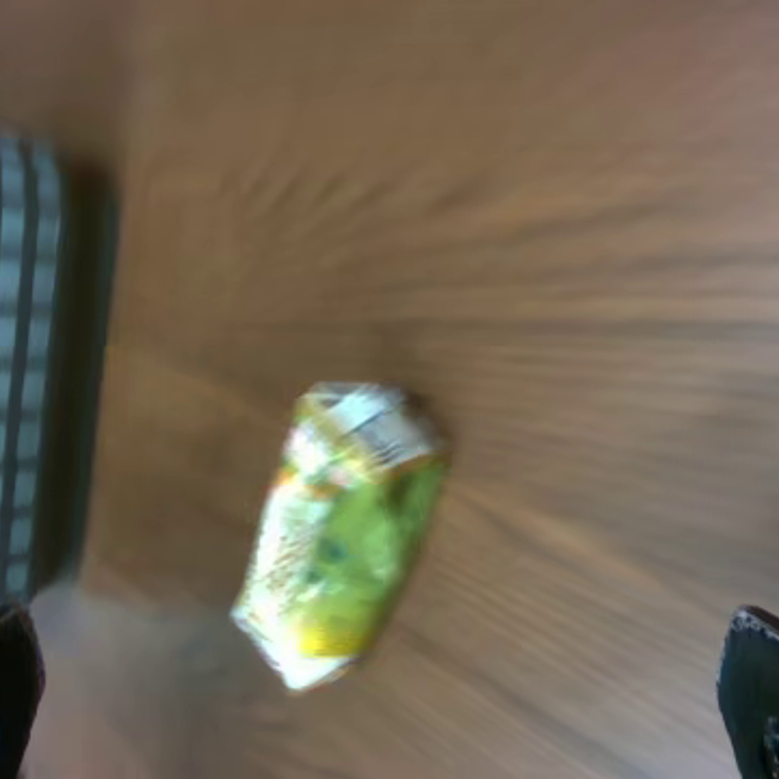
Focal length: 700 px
the green packet at (342, 526) measured width (mm): 68
the green packet at (342, 526) distance to camera (mm): 293
the green packet at (342, 526) end-to-end length (mm): 140
